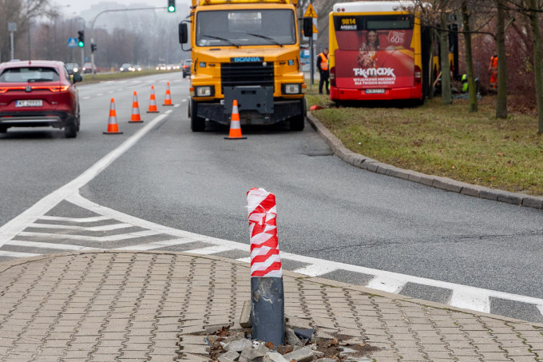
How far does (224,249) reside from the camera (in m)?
8.60

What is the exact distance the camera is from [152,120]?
28.2 metres

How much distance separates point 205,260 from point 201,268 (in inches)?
14.5

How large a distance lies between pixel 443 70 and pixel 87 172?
1931 centimetres

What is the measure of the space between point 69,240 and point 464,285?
3678 millimetres

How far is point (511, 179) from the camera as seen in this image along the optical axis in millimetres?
12541

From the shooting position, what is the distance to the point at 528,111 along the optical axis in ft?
91.1

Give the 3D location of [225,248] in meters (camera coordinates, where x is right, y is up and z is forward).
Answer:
(-0.39, -0.57, 8.68)

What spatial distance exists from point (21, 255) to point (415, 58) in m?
24.1

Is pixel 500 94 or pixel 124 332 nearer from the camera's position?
pixel 124 332

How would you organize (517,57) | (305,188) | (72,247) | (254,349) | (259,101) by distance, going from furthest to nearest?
(517,57) > (259,101) > (305,188) > (72,247) > (254,349)

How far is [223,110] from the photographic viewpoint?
22158 mm

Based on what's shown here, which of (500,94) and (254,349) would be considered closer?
(254,349)

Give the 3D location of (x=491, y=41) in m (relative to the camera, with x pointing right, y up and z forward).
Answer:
(8.12, 5.16, 37.29)

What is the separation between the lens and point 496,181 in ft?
41.1

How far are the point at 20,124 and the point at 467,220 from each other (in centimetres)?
1287

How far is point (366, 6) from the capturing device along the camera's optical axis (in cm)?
3085

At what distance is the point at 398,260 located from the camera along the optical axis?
8.08 m

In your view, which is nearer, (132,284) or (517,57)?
(132,284)

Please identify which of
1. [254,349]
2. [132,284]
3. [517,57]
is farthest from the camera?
[517,57]

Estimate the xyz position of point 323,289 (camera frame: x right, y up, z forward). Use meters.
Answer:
(0.34, -0.72, 6.74)

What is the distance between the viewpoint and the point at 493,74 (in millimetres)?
35512

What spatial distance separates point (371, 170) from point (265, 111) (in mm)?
7313
